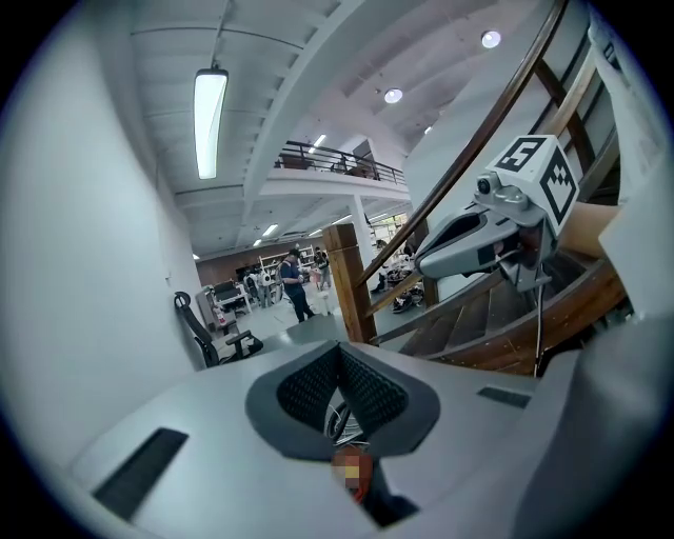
What's the distance to the surface at [232, 359] from the camera position?
[A] 2.38 m [B] 1.17 m
B
What's the distance to the surface at [217, 287] from the camera position?
[A] 4.31 m [B] 2.22 m
A
What's the distance to the surface at [259, 187] from the camera position?
[A] 1.51 m [B] 1.06 m [C] 2.16 m [D] 3.08 m
C
What's the distance to the surface at [417, 170] from the camera position?
[A] 3.24 m [B] 1.71 m
B
What's the distance to the surface at [205, 312] from the camera position?
[A] 1.97 m [B] 3.42 m
A
What's the distance to the surface at [431, 264] from the camera position?
[A] 0.09 m [B] 0.23 m [C] 0.15 m
C
